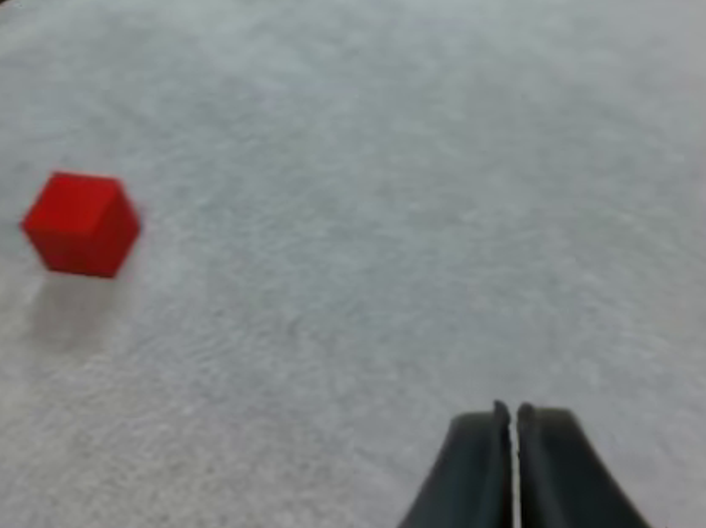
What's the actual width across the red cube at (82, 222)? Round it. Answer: approximately 0.06 m
